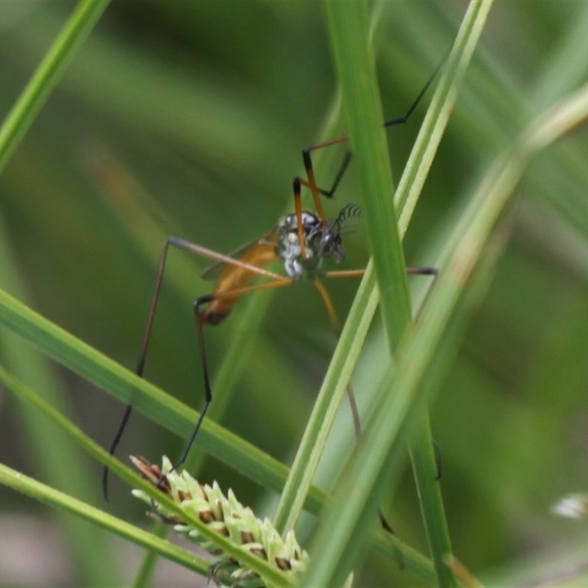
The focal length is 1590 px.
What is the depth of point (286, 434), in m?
0.184
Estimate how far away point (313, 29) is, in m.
0.200
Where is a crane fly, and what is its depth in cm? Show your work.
Pixel: (253, 264)
Edge pixels: (102, 488), (436, 69)
Span in the image = sqrt((436 - 102)^2 + (488 - 69)^2) = 536 px
Physical span ≈ 5.0 cm
Distance from the camera = focal length * physical span / span in the image = 1590 * 5.0 / 536 = 14.8 cm
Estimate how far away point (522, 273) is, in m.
0.184
